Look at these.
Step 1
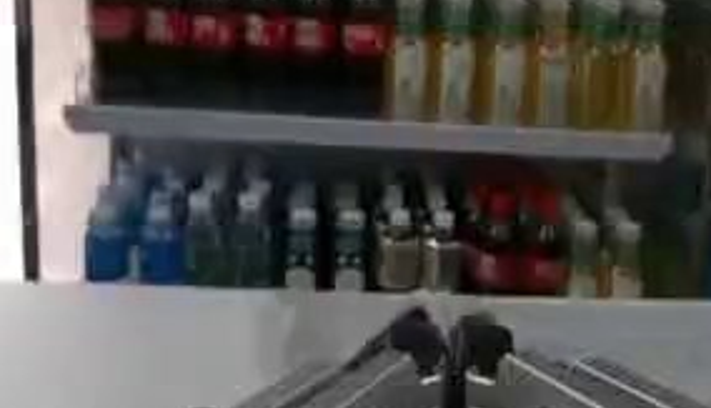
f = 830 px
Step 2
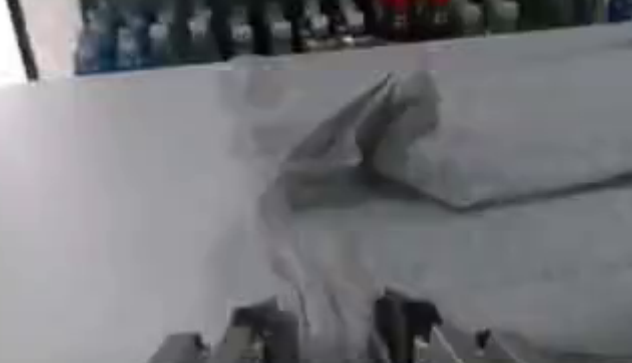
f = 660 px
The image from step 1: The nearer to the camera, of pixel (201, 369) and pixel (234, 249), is pixel (201, 369).
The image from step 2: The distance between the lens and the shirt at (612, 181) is 0.30 m.
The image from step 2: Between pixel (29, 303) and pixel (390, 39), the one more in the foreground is pixel (29, 303).
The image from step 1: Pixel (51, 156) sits 1.85 m from the camera.
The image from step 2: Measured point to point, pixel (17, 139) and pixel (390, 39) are 0.97 m apart.
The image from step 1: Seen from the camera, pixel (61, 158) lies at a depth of 1.86 m.
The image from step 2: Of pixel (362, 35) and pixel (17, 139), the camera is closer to pixel (17, 139).
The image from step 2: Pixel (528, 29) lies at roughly 1.30 m from the camera.
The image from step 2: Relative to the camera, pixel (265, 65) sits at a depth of 0.45 m.
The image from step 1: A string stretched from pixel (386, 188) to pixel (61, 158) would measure 0.86 m.
